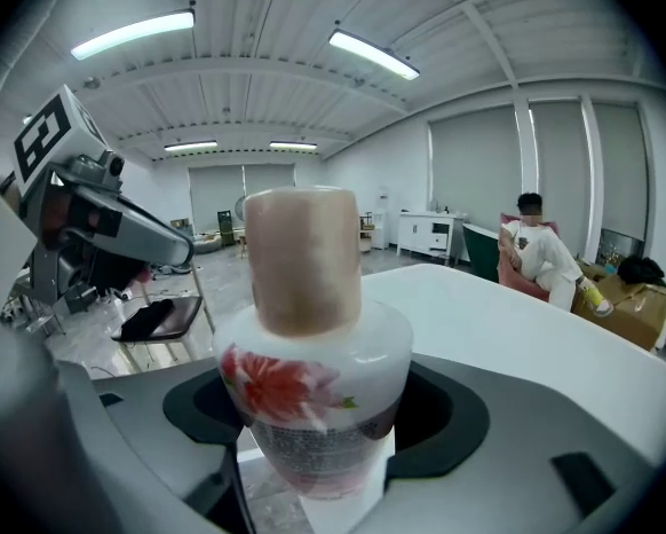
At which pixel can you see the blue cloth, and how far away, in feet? I'd need a view that shows the blue cloth, and this one doesn't.
Locate a beige cap and estimate the distance from the camera (feet). (304, 266), 0.2 feet
